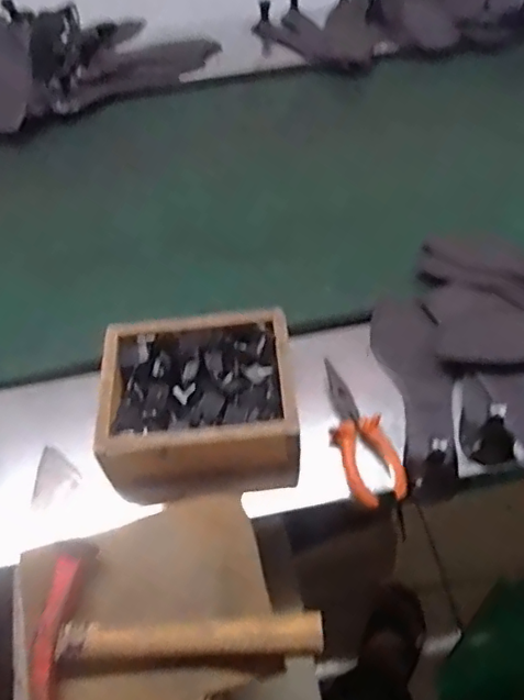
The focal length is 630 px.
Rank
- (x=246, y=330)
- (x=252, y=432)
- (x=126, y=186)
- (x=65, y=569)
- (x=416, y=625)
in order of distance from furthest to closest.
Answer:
(x=416, y=625), (x=126, y=186), (x=246, y=330), (x=252, y=432), (x=65, y=569)

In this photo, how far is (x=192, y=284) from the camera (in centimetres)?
111.9

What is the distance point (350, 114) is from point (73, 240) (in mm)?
514

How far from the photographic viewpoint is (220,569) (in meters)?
0.512

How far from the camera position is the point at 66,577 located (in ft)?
1.547

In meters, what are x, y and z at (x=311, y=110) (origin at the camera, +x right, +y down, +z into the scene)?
(0.085, -0.410, 1.088)

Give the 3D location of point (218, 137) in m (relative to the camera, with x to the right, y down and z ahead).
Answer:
(-0.074, -0.359, 1.079)

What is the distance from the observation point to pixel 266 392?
0.588m

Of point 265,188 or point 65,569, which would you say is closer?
point 65,569

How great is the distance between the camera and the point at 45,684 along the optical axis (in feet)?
1.453

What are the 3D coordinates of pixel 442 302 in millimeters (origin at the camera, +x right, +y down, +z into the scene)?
(198, -52, 688)

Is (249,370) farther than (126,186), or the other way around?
(126,186)

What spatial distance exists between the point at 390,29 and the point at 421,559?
0.988 meters

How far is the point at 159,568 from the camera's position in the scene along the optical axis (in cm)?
51.0

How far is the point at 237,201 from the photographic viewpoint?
3.670ft

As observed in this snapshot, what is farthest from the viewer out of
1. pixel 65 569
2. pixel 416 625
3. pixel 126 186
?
pixel 416 625

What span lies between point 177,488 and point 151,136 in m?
0.681

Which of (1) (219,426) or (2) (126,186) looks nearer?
(1) (219,426)

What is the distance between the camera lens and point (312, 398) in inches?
25.18

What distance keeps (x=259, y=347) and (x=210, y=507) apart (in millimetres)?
159

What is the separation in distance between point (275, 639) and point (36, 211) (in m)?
0.763

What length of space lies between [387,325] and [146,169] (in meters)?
0.566

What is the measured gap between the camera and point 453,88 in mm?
1068
